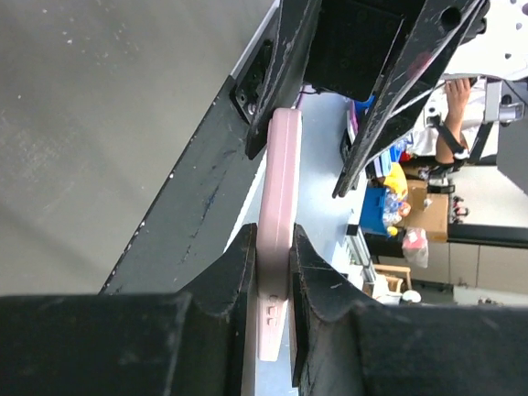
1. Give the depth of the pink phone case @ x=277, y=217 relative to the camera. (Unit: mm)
115
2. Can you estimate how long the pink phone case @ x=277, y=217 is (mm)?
112
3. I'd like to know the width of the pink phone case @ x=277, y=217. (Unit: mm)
11
